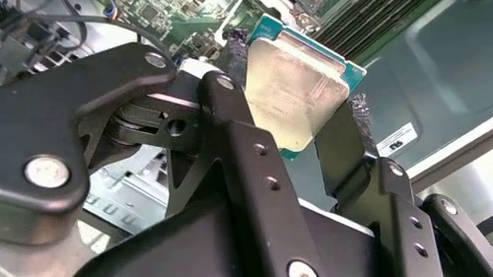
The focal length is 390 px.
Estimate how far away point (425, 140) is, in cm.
23.6
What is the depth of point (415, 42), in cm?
31.1
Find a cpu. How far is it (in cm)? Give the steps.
Location: (294, 86)
Edges: (248, 49), (330, 117)
Span in the image = √((330 - 248)² + (117 - 49)²) = 107 px
True span ≈ 4.2 cm
Distance from the camera = focal length × true span / span in the image = 390 × 4.2 / 107 = 15.3 cm
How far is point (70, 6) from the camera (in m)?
0.318
